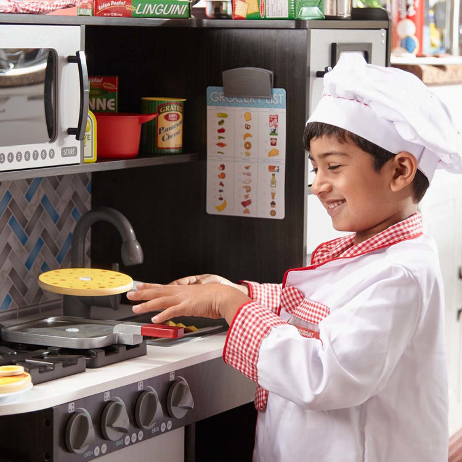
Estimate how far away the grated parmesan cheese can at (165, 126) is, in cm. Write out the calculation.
Endpoints: (162, 97), (162, 154)
Real size: about 9.1 cm
Apparent size = 154 - 97 = 57 px
Focal length: about 1770 px
Distance from the camera = focal length * real size / apparent size = 1770 * 9.1 / 57 = 282.6 cm
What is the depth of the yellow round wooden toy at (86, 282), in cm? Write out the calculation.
Endpoints: (38, 282), (134, 282)
Real size: about 14.4 cm
Apparent size = 134 - 38 = 96 px
Distance from the camera = focal length * real size / apparent size = 1770 * 14.4 / 96 = 265.5 cm
